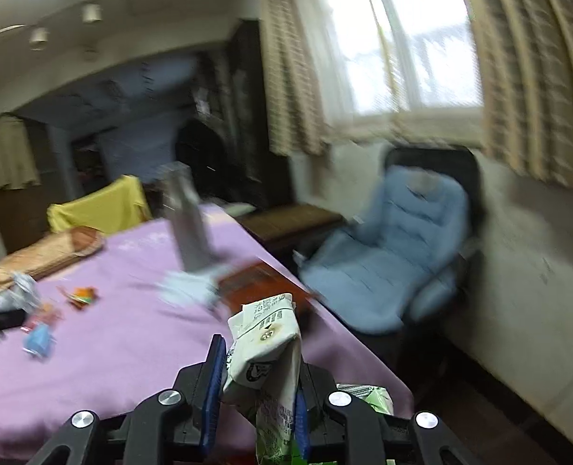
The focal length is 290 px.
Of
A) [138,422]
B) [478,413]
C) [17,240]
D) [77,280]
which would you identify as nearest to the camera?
[138,422]

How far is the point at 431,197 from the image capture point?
85.1cm

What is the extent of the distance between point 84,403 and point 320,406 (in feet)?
1.000

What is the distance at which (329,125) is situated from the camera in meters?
1.516

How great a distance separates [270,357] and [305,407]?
2.1 centimetres

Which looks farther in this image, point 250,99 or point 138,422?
point 250,99

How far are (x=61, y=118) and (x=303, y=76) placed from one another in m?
3.973

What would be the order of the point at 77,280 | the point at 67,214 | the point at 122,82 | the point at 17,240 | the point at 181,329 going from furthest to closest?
1. the point at 122,82
2. the point at 17,240
3. the point at 67,214
4. the point at 77,280
5. the point at 181,329

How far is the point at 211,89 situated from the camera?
9.583 feet

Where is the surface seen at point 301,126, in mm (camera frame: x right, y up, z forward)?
(87, 573, 1483)

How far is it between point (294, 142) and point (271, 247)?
582mm

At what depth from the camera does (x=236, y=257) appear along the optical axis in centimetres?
55.9

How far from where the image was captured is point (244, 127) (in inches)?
85.80

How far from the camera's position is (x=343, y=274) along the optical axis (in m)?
1.004

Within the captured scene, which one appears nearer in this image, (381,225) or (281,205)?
(381,225)

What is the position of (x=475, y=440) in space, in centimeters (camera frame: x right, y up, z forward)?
(70.9, -69.2, 65.8)

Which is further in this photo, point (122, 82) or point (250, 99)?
point (122, 82)

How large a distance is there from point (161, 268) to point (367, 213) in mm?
790

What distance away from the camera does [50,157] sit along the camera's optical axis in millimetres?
2573

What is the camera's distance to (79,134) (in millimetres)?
4080

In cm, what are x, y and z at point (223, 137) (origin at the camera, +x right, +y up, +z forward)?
(-58.3, 93.0, 264.2)

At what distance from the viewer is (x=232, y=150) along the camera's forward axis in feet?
8.783

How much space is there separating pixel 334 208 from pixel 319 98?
64.2 cm
